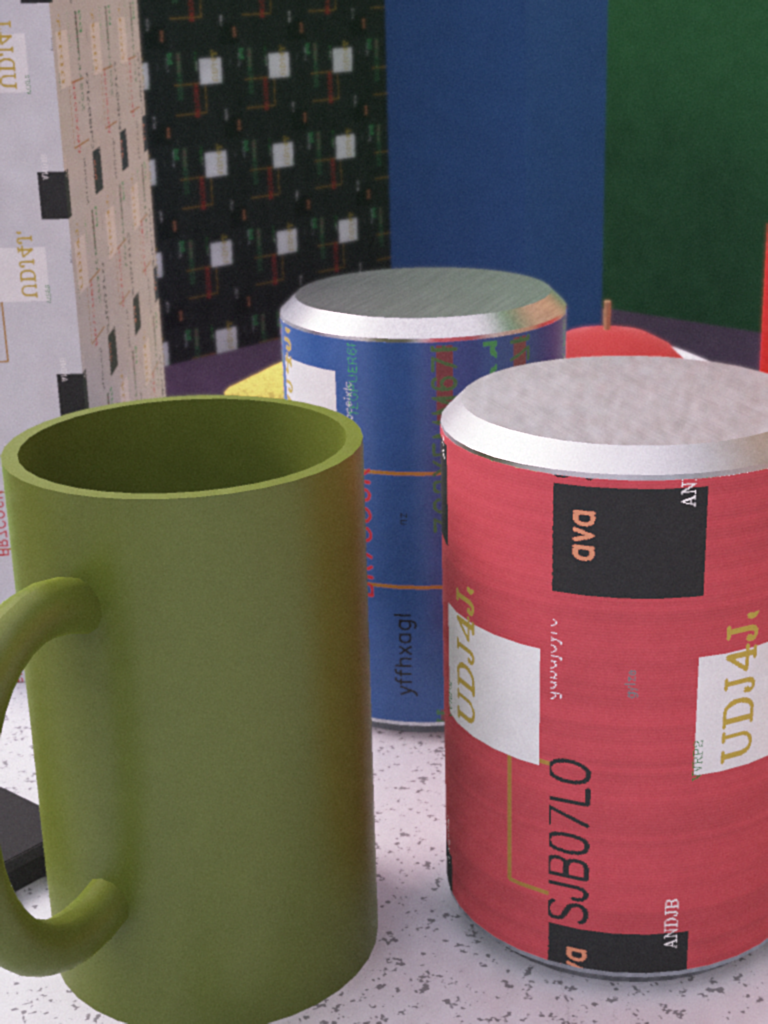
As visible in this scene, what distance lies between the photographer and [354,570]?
0.291 meters

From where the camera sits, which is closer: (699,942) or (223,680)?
(223,680)

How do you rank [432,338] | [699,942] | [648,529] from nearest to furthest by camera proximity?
1. [648,529]
2. [699,942]
3. [432,338]

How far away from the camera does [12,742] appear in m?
0.412

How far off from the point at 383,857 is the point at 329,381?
11.5 cm

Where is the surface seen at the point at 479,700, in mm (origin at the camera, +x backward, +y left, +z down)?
(-303, -18, 36)

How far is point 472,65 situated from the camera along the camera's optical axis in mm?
2553

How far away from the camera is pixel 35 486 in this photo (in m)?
0.272

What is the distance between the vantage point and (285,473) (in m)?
0.323

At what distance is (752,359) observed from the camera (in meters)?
3.304

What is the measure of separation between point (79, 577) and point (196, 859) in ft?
0.186

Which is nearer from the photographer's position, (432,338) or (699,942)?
(699,942)

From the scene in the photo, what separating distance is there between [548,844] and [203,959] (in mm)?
68

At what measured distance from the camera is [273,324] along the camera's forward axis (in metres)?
3.574

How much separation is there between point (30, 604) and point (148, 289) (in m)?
0.301

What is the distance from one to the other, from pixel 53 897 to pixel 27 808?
5.7 centimetres

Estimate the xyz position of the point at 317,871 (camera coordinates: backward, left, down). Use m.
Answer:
(-0.297, 0.013, 0.068)

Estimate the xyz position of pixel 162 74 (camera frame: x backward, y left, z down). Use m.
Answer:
(-3.211, 0.451, -0.892)

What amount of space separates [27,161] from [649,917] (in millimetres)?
239

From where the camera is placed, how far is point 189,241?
10.998 feet

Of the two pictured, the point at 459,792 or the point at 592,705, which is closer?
the point at 592,705

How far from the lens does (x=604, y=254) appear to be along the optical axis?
3786 mm

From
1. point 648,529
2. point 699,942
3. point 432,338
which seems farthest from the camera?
point 432,338
